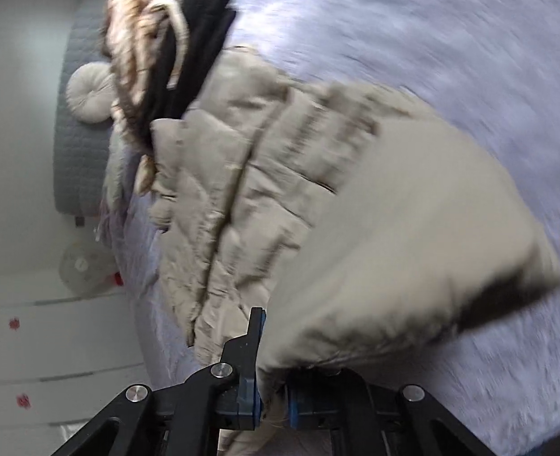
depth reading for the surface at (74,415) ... 1.20 meters
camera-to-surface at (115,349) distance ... 1.77 meters
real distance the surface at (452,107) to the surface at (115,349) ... 2.41 meters
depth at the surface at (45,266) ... 1.80 meters
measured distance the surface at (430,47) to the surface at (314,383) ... 0.24 meters
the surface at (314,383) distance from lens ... 0.07 meters
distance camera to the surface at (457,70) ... 0.15 meters
